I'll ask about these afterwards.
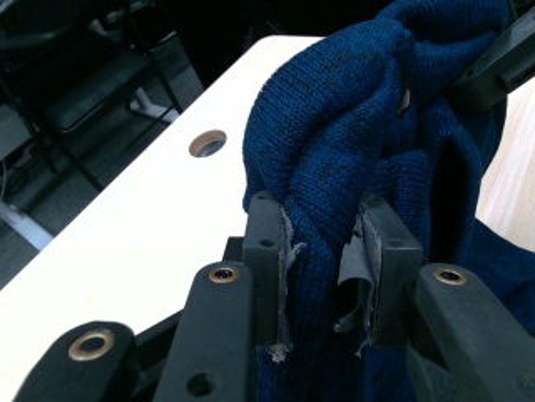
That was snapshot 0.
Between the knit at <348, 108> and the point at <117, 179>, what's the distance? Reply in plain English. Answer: The direct distance between the knit at <348, 108> and the point at <117, 179> works out to 16.6 inches.
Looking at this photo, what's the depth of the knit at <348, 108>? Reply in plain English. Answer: The knit at <348, 108> appears at a camera distance of 3.5 inches.
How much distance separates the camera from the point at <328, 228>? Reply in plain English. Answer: From the viewpoint of this photo, the point at <328, 228> is 3.5 inches away.
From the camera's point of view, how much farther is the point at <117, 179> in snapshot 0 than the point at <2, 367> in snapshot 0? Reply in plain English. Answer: Relative to the point at <2, 367> in snapshot 0, the point at <117, 179> in snapshot 0 is further back by 5.2 inches.
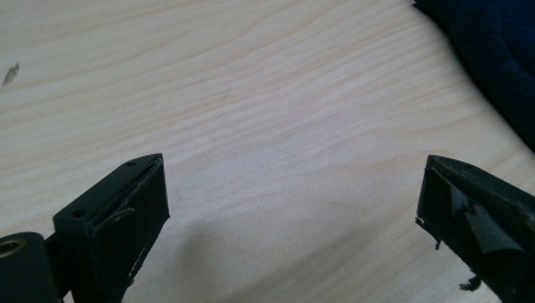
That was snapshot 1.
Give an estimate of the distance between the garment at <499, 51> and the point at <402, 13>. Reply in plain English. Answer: The distance from the garment at <499, 51> to the point at <402, 13> is 2.6 inches.
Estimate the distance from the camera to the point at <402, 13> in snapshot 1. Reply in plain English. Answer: The scene depth at the point at <402, 13> in snapshot 1 is 7.4 inches.
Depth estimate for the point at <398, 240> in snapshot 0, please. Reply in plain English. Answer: From where the picture was taken, the point at <398, 240> in snapshot 0 is about 3.0 inches away.
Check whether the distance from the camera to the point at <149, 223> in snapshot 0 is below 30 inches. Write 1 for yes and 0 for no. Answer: 1
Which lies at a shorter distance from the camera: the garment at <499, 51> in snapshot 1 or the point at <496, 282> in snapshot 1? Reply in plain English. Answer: Depth-wise, of the garment at <499, 51> in snapshot 1 and the point at <496, 282> in snapshot 1, the nearer is the point at <496, 282> in snapshot 1.
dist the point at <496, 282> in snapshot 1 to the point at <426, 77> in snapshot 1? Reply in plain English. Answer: The straight-line distance between the point at <496, 282> in snapshot 1 and the point at <426, 77> in snapshot 1 is 5.1 inches.
